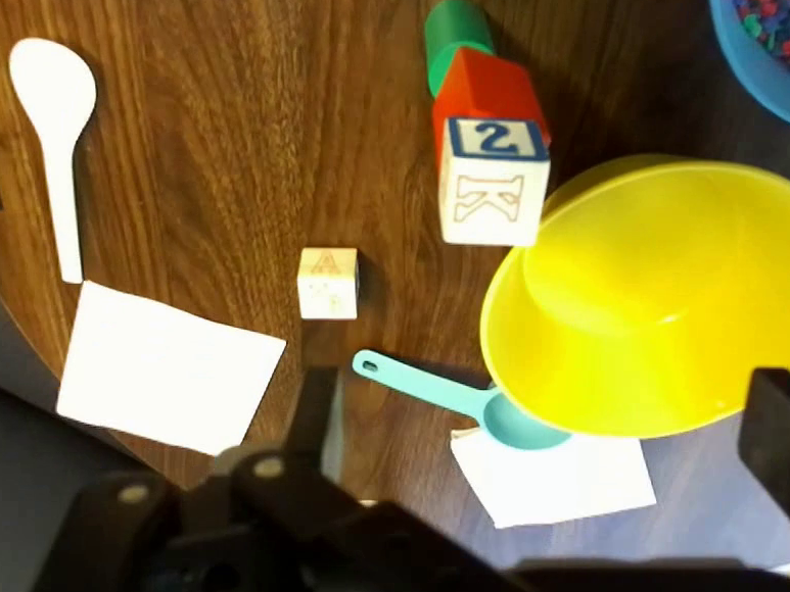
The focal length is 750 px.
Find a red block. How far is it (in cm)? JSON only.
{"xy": [488, 90], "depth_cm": 26.2}
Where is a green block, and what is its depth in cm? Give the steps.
Position in the image: (456, 20)
Opposite edges: (426, 57), (484, 15)
Apparent size = sqrt((484 - 426)^2 + (57 - 15)^2) = 72 px
Real size: about 3.2 cm
Distance from the camera = focal length * real size / apparent size = 750 * 3.2 / 72 = 33.3 cm
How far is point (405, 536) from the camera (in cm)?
9.2
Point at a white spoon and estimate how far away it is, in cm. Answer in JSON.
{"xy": [51, 75], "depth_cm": 34.8}
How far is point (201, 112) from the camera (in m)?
0.369
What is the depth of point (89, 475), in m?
1.381
